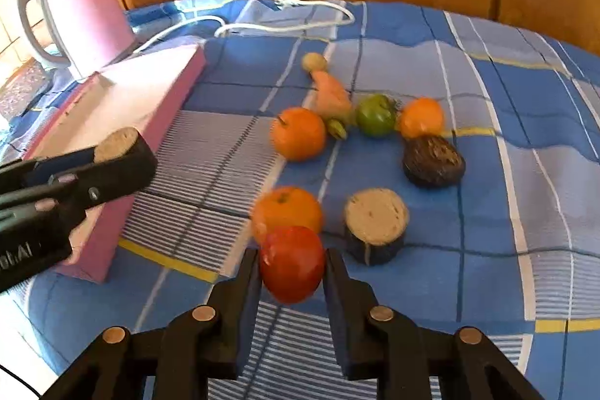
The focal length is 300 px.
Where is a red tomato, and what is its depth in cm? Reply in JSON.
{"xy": [291, 252], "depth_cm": 10.2}
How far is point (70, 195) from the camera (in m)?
0.085
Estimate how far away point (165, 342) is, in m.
0.063
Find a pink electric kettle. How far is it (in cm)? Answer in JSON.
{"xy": [91, 32], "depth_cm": 37.6}
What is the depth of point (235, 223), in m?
0.186
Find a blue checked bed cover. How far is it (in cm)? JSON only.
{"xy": [545, 219], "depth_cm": 14.0}
